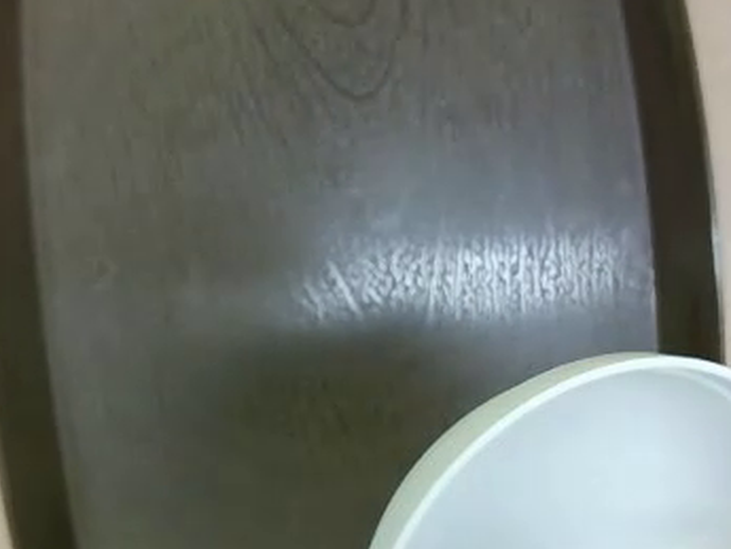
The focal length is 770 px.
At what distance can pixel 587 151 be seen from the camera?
0.311 meters

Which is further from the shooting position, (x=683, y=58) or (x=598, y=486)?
(x=683, y=58)

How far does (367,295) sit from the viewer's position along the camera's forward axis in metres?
0.297

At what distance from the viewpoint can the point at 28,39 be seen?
0.878 feet

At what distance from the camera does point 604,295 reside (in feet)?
1.035

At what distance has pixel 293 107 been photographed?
0.288 meters

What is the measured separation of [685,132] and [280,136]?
174 mm

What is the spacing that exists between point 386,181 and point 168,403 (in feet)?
0.394

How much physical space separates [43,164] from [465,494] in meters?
0.202

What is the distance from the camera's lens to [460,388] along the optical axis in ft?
1.002

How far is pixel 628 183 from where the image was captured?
0.316 meters

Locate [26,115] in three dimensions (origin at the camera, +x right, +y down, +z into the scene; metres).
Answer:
(-0.127, -0.063, 0.268)

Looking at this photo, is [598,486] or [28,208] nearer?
[598,486]

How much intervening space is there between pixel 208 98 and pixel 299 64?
37mm

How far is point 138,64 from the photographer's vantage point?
27.6cm

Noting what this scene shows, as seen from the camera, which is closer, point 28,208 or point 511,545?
point 511,545

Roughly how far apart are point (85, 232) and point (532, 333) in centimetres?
18.1

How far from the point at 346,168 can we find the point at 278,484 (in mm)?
126

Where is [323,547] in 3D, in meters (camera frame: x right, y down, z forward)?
(-0.016, 0.111, 0.298)

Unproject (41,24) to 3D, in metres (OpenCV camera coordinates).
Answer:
(-0.122, -0.099, 0.268)

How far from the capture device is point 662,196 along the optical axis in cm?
31.8
